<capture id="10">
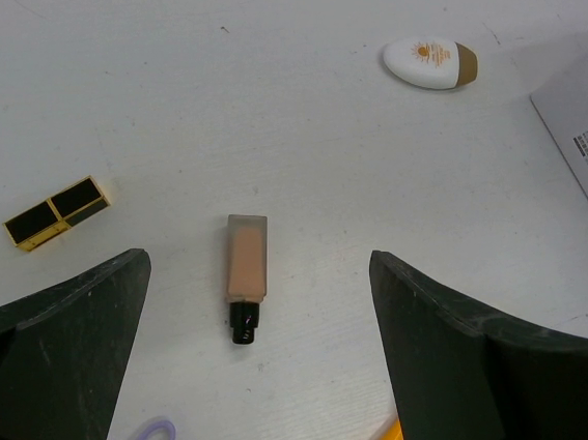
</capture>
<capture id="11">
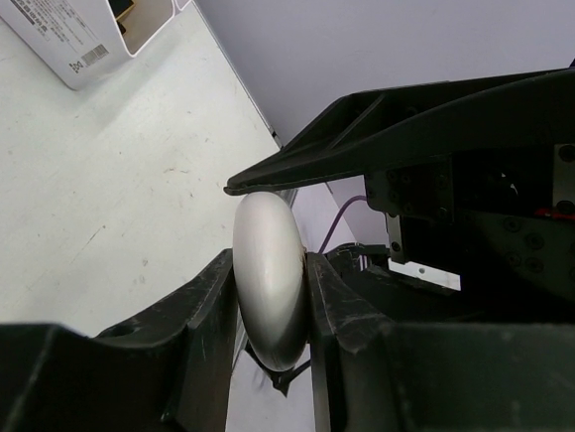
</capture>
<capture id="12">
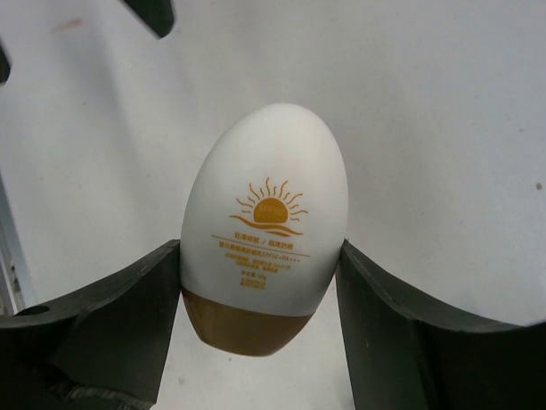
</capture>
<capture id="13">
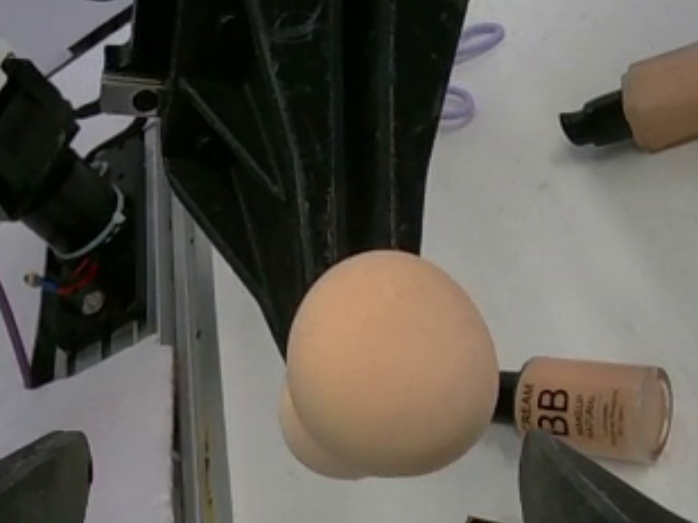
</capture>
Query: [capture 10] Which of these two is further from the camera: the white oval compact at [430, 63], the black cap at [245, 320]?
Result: the white oval compact
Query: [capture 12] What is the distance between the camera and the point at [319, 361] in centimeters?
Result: 31.3 centimeters
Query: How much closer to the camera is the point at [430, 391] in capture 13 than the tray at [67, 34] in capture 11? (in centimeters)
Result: 14.2 centimeters
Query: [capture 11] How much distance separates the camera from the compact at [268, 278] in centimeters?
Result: 10.8 centimeters
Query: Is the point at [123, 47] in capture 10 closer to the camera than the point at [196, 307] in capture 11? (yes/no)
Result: no
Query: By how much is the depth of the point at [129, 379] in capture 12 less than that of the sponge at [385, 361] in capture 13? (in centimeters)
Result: 4.7 centimeters
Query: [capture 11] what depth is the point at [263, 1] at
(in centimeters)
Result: 55.5 centimeters
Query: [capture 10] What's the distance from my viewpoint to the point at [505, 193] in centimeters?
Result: 42.3 centimeters
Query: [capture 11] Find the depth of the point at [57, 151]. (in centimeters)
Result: 29.7 centimeters
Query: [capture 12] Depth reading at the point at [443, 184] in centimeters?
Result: 32.4 centimeters
